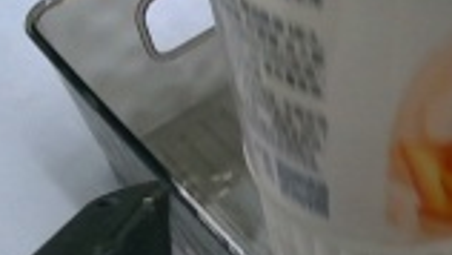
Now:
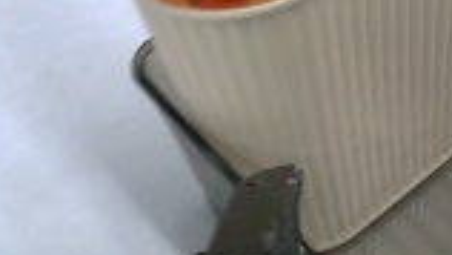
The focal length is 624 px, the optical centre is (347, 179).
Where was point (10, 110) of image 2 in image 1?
out of view
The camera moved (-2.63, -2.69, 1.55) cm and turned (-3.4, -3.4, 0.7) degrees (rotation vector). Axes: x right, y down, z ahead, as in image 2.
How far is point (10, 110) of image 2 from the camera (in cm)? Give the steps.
In image 1: out of view, so can't triangulate
Estimated depth ≈ 26.7 cm
